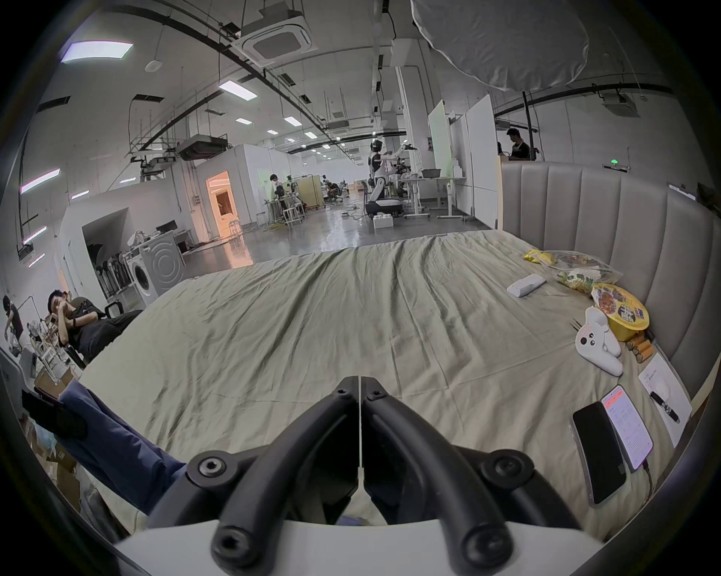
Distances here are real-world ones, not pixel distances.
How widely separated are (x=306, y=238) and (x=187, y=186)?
220.64 inches

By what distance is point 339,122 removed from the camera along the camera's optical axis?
230.16 inches

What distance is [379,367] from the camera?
352mm

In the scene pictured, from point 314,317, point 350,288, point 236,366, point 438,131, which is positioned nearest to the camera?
point 236,366

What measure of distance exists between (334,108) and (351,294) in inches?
315.81

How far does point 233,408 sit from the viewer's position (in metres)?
0.290

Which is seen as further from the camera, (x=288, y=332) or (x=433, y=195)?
(x=433, y=195)

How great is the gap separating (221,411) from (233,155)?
778.3cm

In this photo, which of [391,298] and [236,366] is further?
[391,298]

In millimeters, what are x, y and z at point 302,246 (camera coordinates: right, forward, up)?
(-967, 3404, 698)

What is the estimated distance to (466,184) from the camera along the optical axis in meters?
3.052

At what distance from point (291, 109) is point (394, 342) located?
789.9 centimetres

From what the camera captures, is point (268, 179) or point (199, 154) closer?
point (199, 154)

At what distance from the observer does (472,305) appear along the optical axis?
454 millimetres

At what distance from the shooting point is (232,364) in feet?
1.280

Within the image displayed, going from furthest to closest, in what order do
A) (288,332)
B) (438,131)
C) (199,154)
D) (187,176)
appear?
1. (187,176)
2. (199,154)
3. (438,131)
4. (288,332)

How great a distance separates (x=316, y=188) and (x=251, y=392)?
7074 mm

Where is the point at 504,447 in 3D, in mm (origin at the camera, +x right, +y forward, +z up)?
(184, 181, -204)

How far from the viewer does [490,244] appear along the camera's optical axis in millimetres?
763

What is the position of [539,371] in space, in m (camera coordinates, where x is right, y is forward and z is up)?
(0.303, 0.261, -0.141)

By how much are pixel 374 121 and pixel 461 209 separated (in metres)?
4.884

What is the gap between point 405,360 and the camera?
35.6 centimetres

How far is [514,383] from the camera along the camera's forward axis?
25.9 centimetres
